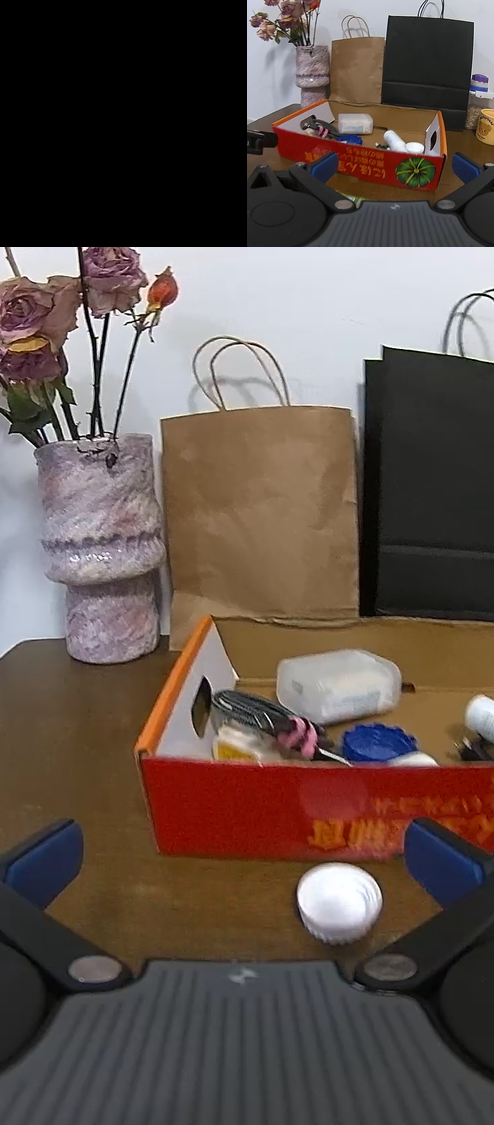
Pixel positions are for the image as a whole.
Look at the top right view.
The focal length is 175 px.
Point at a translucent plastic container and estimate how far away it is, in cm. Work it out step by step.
Pixel: (355, 123)
Endpoints: (337, 124), (372, 124)
Apparent span = 372 − 337 = 35 px
Actual span ≈ 9.1 cm
Depth = focal length × actual span ÷ apparent span = 175 × 9.1 ÷ 35 = 45.5 cm
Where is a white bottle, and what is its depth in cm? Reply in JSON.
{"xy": [394, 141], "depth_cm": 34.1}
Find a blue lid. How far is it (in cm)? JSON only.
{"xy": [349, 138], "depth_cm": 38.0}
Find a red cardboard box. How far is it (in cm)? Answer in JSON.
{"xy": [357, 161], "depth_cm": 26.6}
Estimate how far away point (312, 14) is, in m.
0.595
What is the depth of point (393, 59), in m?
0.495
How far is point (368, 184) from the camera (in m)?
0.271
